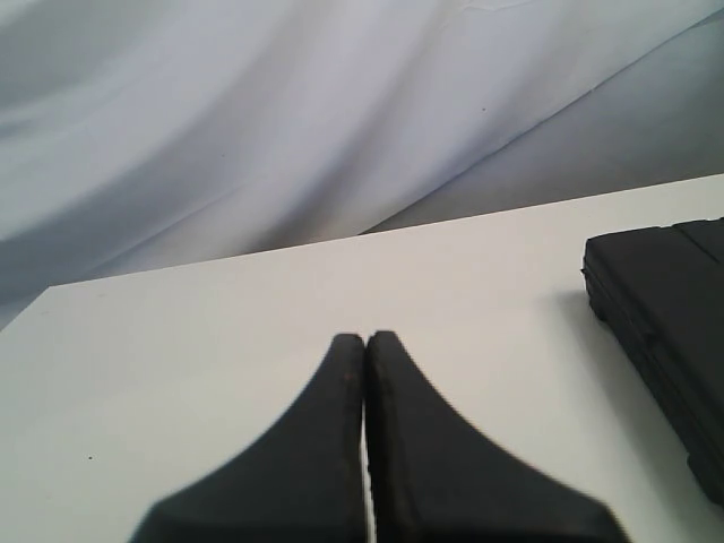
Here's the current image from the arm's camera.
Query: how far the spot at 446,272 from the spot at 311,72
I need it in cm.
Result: roughly 45cm
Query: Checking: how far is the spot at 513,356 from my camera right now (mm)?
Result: The camera is 445mm from the spot at 513,356.
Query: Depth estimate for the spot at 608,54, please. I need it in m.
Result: I'd estimate 0.89m.
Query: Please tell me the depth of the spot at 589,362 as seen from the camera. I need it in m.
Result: 0.42m from the camera.
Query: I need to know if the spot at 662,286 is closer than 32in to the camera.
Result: yes
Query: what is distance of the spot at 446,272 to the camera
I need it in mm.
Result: I'd say 589mm.
